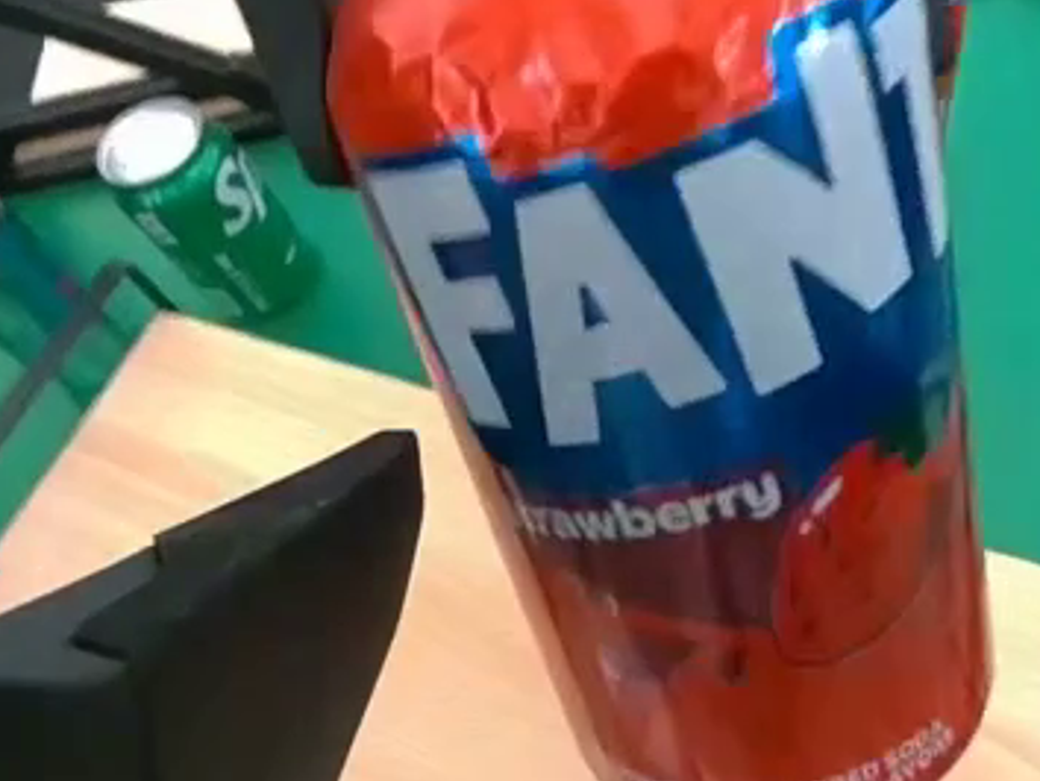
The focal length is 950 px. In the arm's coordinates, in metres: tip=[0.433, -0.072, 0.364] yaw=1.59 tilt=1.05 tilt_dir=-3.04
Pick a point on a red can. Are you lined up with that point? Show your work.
Red can: at (633, 80)
Spot straight below the gripper: (750, 465)
Gap right in the picture ≈ -0.007 m
Gap up in the picture ≈ 0.013 m
Picture right, in the arm's axes = (cos(yaw), sin(yaw)) = (cos(1.59), sin(1.59)) = (-0.019, 1.000)
Picture up, in the arm's axes = (-sin(yaw), cos(yaw)) = (-1.000, -0.019)
Move = gap right × picture right + gap up × picture up = -0.007 × (-0.019, 1.000) + 0.013 × (-1.000, -0.019) = (-0.013, -0.007) m
New position = tip + move = (0.433, -0.072) + (-0.013, -0.007) = (0.420, -0.079) m
Distance to move = √((-0.013)² + (-0.007)²) = 0.015 m
Lined up (within 0.02 m)? 0.015 < 0.02, so yes
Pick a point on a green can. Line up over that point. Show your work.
Green can: at (195, 198)
Spot straight below the gripper: (750, 465)
Gap right in the picture ≈ -0.273 m
Gap up in the picture ≈ 0.279 m
Picture right, in the arm's axes = (cos(yaw), sin(yaw)) = (cos(1.59), sin(1.59)) = (-0.019, 1.000)
Picture up, in the arm's axes = (-sin(yaw), cos(yaw)) = (-1.000, -0.019)
Move = gap right × picture right + gap up × picture up = -0.273 × (-0.019, 1.000) + 0.279 × (-1.000, -0.019) = (-0.274, -0.278) m
New position = tip + move = (0.433, -0.072) + (-0.274, -0.278) = (0.159, -0.350) m
Distance to move = √((-0.274)² + (-0.278)²) = 0.390 m
Already lined up (within 0.02 m)? 0.390 ≥ 0.02, so no
